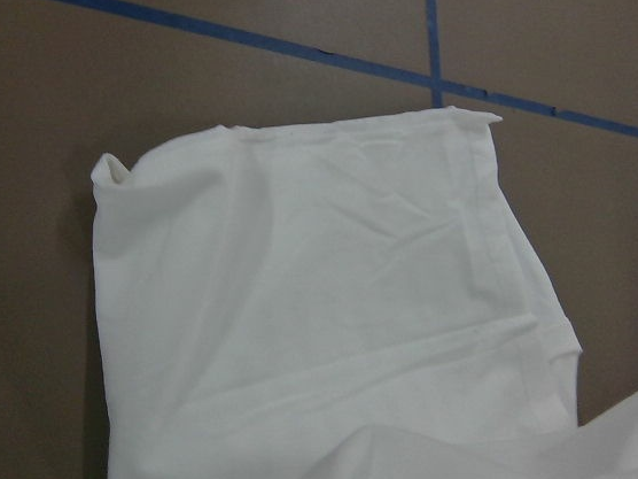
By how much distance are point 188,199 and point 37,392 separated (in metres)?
0.129

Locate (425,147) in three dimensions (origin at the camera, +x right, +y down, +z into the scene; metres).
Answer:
(0.077, -0.067, 0.393)

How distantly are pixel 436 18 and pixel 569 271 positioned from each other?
0.763 ft

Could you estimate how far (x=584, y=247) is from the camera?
18.04 inches

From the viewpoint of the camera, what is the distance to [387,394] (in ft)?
1.154

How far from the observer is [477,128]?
1.379ft

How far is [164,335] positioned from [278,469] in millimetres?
102

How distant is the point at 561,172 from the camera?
0.461 metres

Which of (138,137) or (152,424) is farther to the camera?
(138,137)

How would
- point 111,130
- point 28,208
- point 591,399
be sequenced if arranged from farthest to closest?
point 591,399 → point 111,130 → point 28,208

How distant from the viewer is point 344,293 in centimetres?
35.1

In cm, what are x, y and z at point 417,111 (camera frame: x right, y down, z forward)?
(7.3, -9.5, 40.1)

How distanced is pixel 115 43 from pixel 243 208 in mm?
126

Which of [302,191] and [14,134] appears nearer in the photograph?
[14,134]

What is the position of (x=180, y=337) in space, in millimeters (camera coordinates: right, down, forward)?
(-78, 55, 300)

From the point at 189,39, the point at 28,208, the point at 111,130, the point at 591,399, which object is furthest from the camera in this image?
the point at 591,399

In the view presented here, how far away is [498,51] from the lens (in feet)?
1.493

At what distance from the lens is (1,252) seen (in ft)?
0.905

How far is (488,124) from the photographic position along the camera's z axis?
43.3 cm

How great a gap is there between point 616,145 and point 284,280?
1.169 feet

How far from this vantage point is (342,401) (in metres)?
0.337

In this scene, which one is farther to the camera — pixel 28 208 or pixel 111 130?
pixel 111 130

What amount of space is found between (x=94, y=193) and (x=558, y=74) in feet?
1.330
